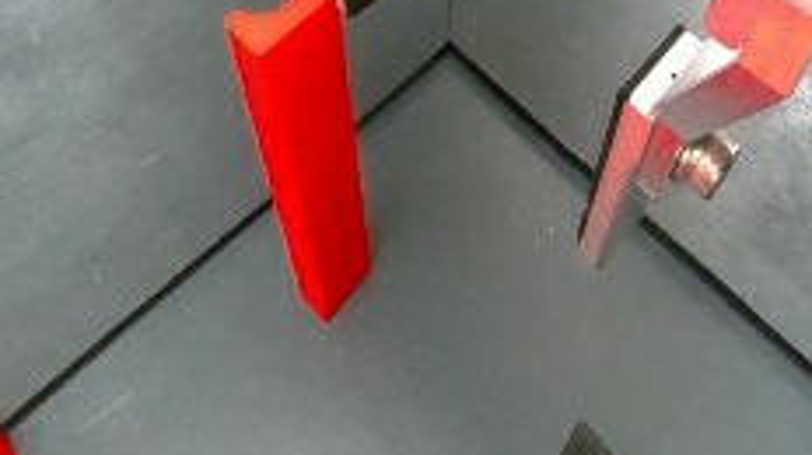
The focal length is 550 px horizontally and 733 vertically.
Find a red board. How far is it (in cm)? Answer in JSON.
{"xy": [292, 61], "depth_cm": 20.7}
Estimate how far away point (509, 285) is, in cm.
32.5
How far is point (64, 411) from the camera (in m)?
0.288
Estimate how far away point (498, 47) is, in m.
0.392
